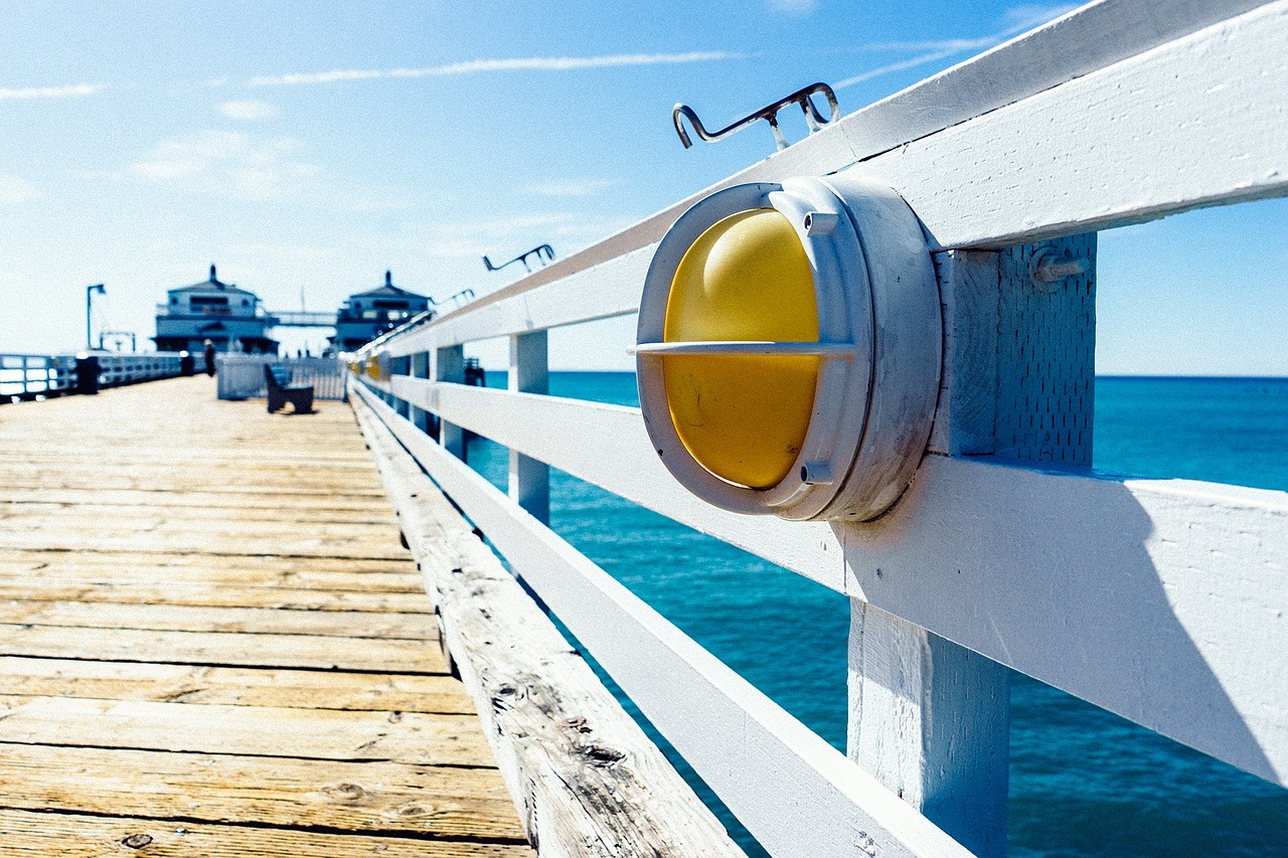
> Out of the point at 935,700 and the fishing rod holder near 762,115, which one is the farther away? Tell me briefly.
The fishing rod holder near 762,115.
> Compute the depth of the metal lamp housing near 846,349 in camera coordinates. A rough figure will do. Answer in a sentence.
It's 84 cm away.
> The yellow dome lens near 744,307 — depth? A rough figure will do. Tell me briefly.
92 cm, roughly.
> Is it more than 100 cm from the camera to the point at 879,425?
no
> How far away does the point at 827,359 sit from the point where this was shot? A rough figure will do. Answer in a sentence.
It's 85 cm away.
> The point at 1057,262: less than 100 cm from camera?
yes
